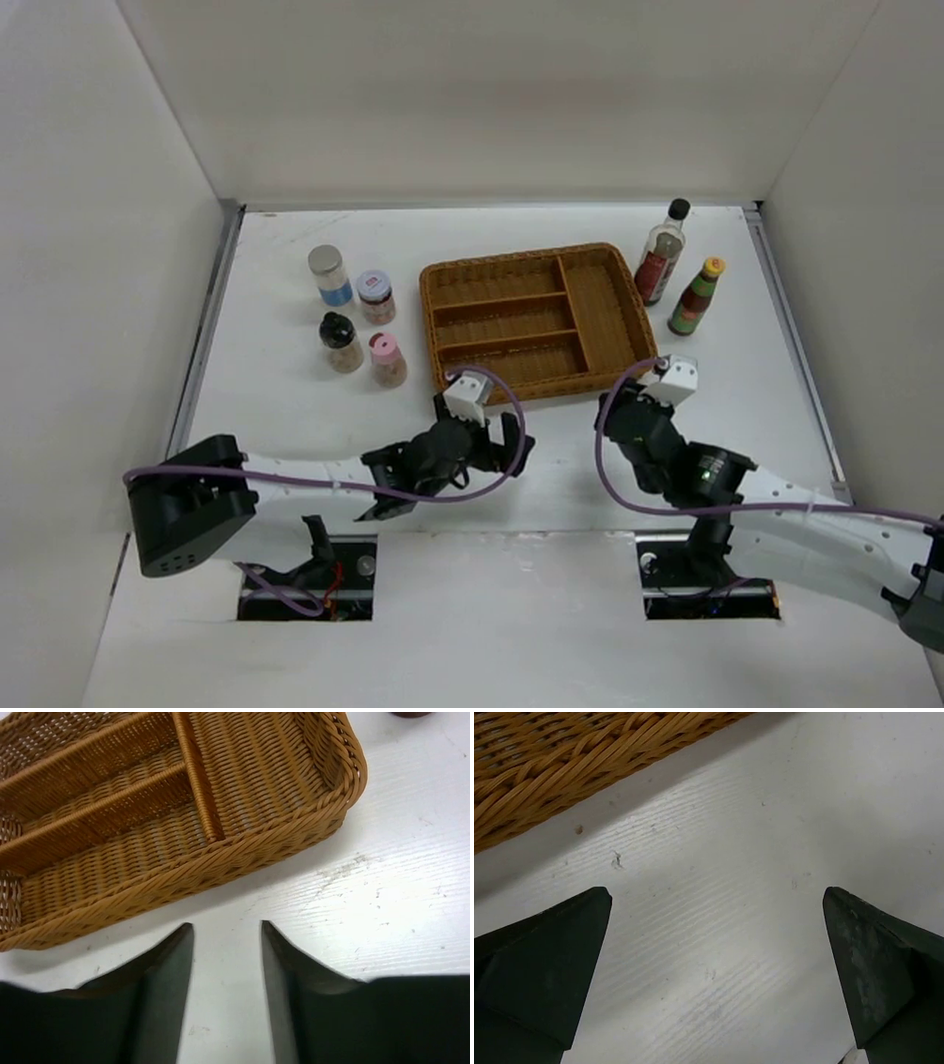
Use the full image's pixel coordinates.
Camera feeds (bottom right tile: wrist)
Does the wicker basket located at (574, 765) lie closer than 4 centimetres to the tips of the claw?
no
